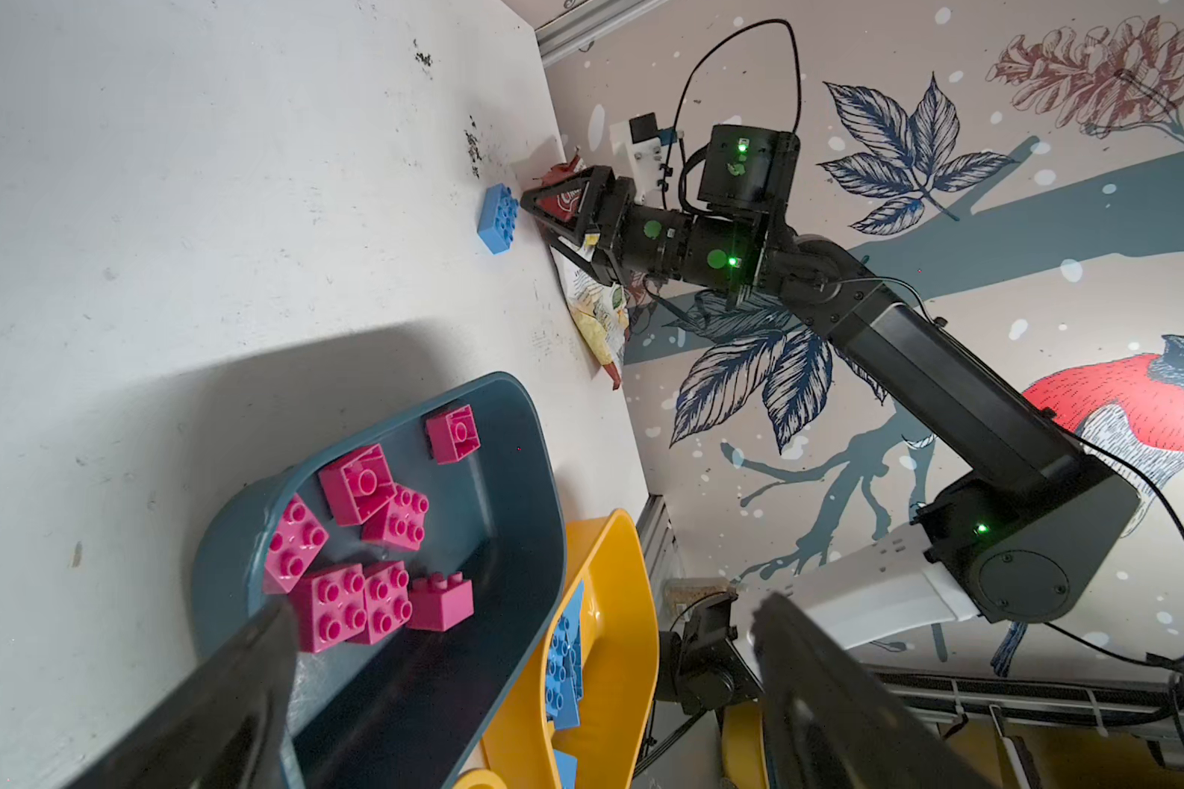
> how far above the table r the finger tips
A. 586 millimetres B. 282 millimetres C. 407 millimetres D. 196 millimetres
D.
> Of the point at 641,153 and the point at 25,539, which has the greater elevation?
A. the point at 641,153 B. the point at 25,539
A.
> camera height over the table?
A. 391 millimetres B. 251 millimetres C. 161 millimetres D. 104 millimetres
B.
